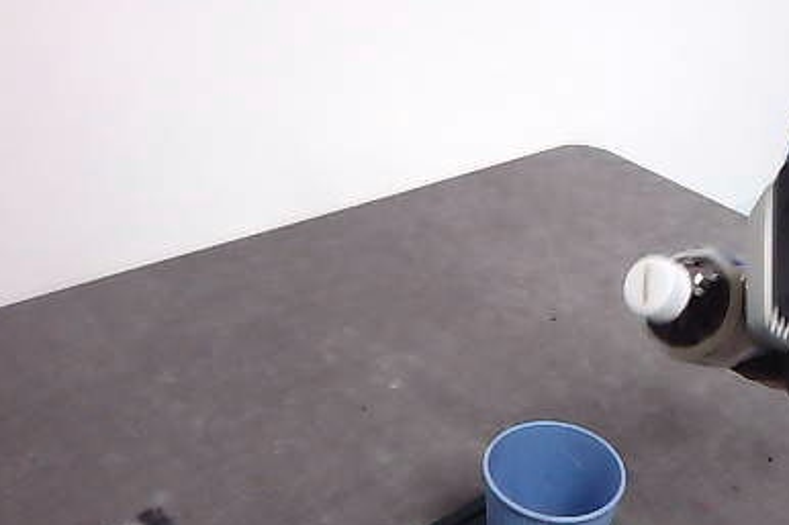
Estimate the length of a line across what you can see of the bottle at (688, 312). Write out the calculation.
Actual size ≈ 5.5 cm
Opposite edges: (680, 251), (695, 363)
Apparent size = √((695 - 680)² + (363 - 251)²) = 113 px
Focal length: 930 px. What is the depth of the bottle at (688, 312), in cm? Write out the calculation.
Depth = focal length × actual size / apparent size = 930 × 5.5 / 113 = 45.3 cm
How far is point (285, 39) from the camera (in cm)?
87.1
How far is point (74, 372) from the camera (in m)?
0.736
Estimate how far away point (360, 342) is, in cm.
81.9
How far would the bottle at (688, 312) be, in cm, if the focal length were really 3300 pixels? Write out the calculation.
Depth = focal length × actual size / apparent size = 3300 × 5.5 / 113 = 160.6 cm
